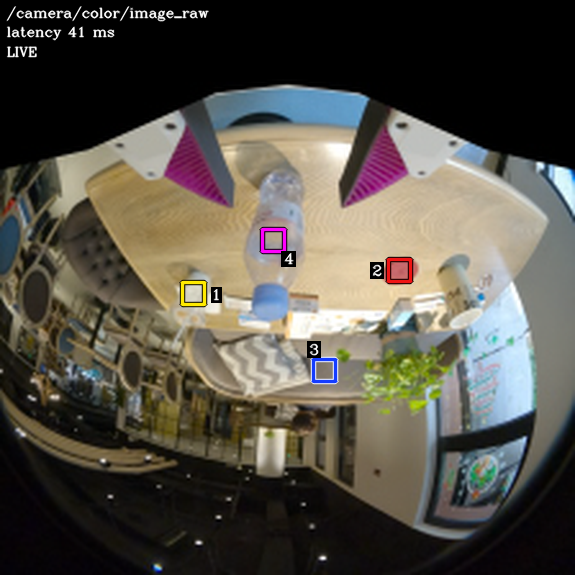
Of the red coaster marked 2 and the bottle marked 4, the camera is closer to the bottle.
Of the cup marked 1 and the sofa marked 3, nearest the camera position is the cup.
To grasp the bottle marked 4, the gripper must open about 5.6 cm.
